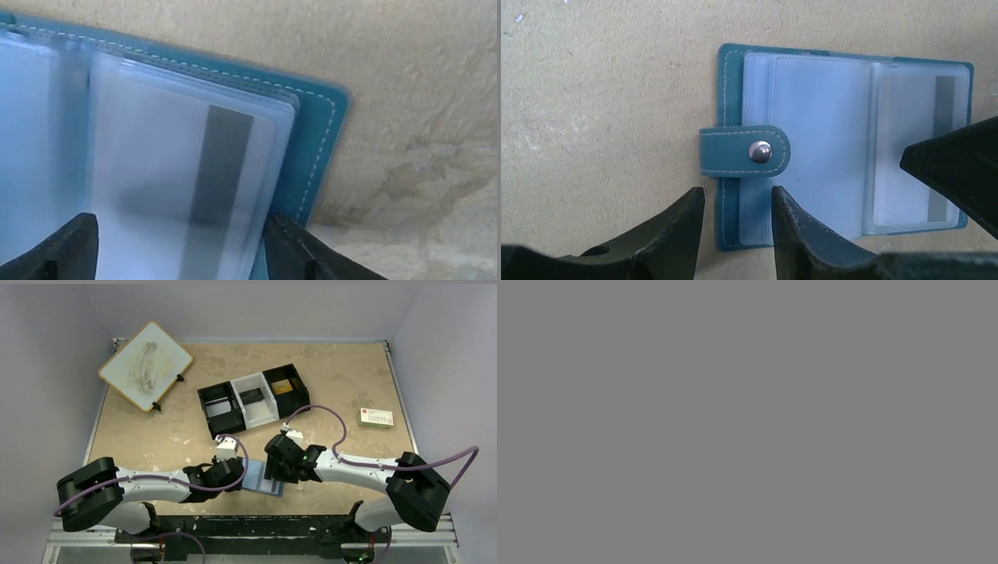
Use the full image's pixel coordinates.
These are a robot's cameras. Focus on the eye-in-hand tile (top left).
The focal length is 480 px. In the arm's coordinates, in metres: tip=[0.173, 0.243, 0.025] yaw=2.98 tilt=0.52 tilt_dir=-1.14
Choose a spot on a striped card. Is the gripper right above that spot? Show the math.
Striped card: at (207, 198)
Going straight down, the gripper lands at: (185, 216)
Offset right in the picture ≈ 0.008 m
Offset up in the picture ≈ 0.008 m
Picture right, in the arm's axes = (cos(yaw), sin(yaw)) = (cos(2.98), sin(2.98)) = (-0.987, 0.161)
Picture up, in the arm's axes = (-sin(yaw), cos(yaw)) = (-0.161, -0.987)
Move = offset right × picture right + offset up × picture up = 0.008 × (-0.987, 0.161) + 0.008 × (-0.161, -0.987) = (-0.009, -0.007) m
Goal = tip + move = (0.173, 0.243) + (-0.009, -0.007) = (0.164, 0.236) m
Distance to move = √((-0.009)² + (-0.007)²) = 0.011 m
Lined up (within 0.02 m)? 0.011 < 0.02, so yes
